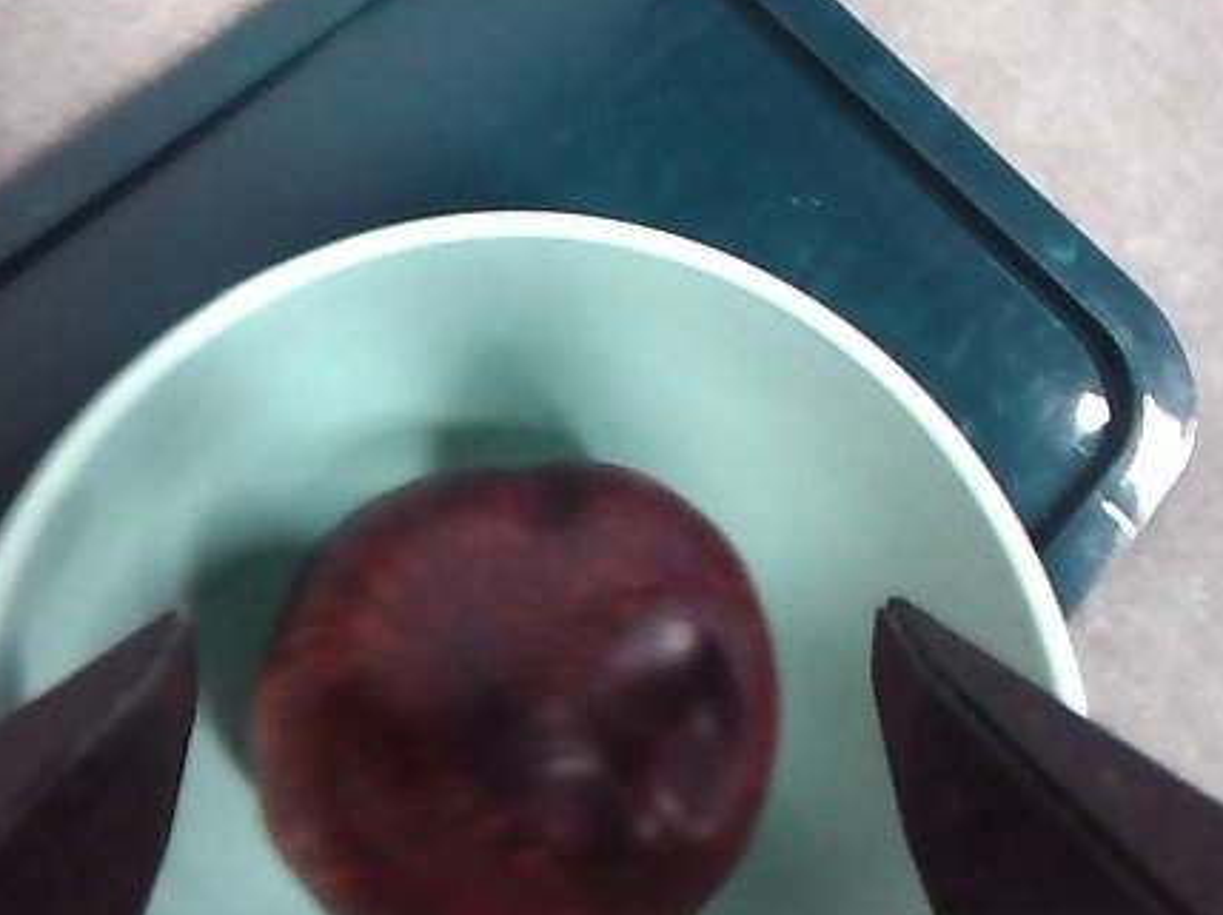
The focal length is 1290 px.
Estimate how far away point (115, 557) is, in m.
0.15
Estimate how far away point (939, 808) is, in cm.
10.6
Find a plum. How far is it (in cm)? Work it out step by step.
Position in the image: (523, 716)
Edge pixels: (252, 721), (779, 721)
Size in pixels = 779 − 252 = 527 px
Real size ≈ 5.9 cm
Distance = focal length × real size ÷ size in pixels = 1290 × 5.9 ÷ 527 = 14.4 cm
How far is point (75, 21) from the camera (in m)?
0.21
